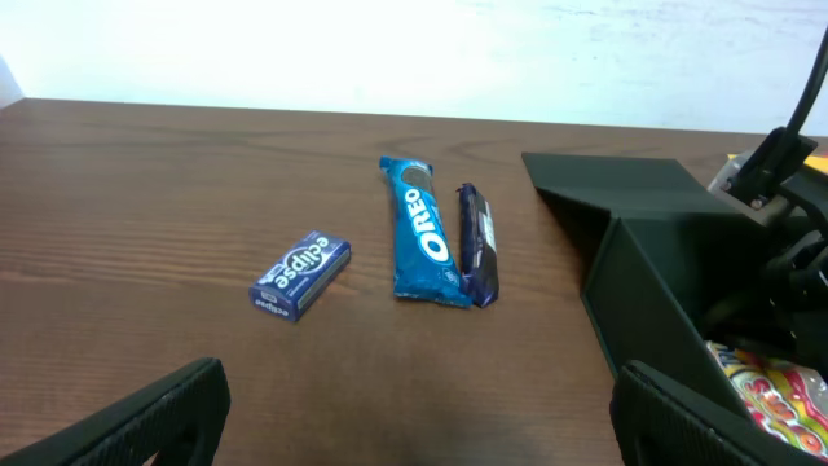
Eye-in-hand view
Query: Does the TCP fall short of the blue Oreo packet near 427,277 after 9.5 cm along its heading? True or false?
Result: True.
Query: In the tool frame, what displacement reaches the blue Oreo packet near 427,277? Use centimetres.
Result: 0.7 cm to the right, then 8.8 cm down, then 18.5 cm forward.
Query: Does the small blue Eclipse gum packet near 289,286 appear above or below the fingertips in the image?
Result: Above.
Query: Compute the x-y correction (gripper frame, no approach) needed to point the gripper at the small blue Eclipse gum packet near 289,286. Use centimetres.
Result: 9.0 cm to the left, then 9.2 cm down.
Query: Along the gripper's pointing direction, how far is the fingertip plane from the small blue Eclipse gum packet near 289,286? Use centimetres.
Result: 17.8 cm.
